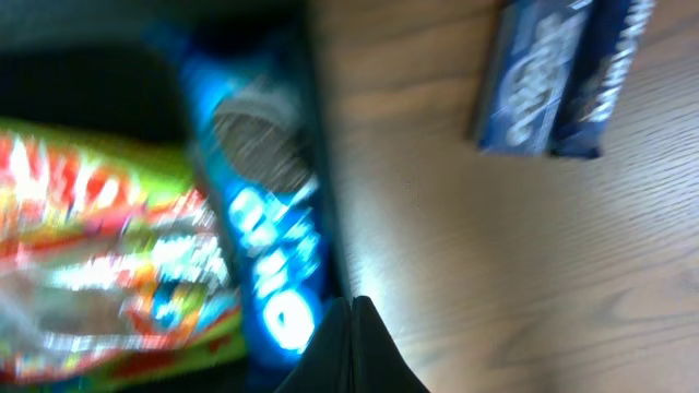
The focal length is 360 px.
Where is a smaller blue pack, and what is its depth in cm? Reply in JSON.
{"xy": [542, 25], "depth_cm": 16.9}
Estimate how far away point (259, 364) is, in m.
0.202
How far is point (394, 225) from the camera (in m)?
0.220
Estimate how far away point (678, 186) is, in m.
0.253
